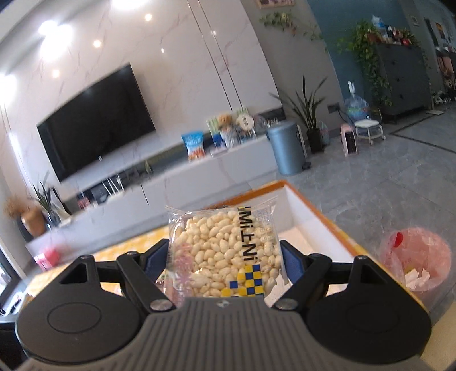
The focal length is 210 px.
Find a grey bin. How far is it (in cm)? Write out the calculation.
Position in the image: (284, 135)
Opposite edges: (273, 152), (301, 143)
Size in the image = √((301 − 273)² + (152 − 143)²) = 29 px
Actual size ≈ 23.1 cm
Distance from the camera = focal length × actual size ÷ size in the image = 210 × 23.1 ÷ 29 = 167.3 cm
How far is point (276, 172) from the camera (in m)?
1.762
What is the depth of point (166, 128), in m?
1.812
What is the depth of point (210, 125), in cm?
184.0
